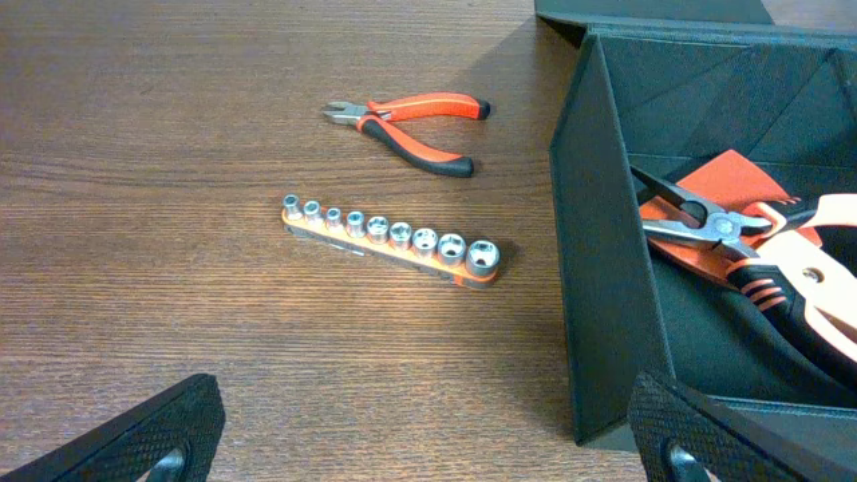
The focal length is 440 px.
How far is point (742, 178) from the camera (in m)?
0.257
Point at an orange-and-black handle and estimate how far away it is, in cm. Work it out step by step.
Position in the image: (808, 330)
Endpoints: (784, 337), (814, 306)
Size in the image = √((814 - 784)² + (337 - 306)²) = 43 px
Real size ≈ 1.9 cm
Depth = focal length · real size / size in the image = 440 · 1.9 / 43 = 19.4 cm
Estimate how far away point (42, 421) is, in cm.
19.1
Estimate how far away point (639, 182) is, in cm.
26.2
